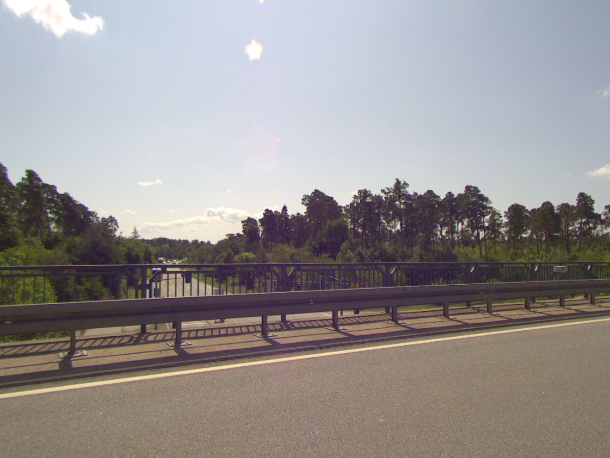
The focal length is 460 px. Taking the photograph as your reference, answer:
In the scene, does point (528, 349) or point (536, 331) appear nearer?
point (528, 349)

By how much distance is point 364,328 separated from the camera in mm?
7426

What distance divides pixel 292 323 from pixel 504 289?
4.72 m

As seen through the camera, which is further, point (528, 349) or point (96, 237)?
point (96, 237)

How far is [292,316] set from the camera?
833 cm

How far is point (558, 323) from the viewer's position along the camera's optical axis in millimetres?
8719

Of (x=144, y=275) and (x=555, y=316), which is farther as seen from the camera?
(x=555, y=316)

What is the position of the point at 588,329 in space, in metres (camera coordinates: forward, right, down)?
(8.31, 5.06, 1.72)

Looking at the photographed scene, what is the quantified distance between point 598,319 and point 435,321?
12.0 ft

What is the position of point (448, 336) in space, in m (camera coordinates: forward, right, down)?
(7.13, 2.23, 1.62)

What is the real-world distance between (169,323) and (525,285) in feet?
25.0

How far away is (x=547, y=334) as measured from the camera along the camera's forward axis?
301 inches

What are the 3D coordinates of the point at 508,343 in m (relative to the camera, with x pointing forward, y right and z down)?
(6.84, 3.02, 1.63)

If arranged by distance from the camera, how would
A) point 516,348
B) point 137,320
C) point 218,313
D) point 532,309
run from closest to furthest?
point 137,320, point 218,313, point 516,348, point 532,309

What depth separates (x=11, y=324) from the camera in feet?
15.9

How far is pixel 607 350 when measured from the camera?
21.8ft

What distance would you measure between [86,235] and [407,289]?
77851 millimetres

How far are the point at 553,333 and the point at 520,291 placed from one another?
2042 mm

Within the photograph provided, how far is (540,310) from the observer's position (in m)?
10.0

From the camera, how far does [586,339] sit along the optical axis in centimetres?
746

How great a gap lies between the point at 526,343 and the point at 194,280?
5225 millimetres

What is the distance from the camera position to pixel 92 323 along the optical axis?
5318 millimetres

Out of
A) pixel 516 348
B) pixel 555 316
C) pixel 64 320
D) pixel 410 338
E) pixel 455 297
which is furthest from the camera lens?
pixel 555 316
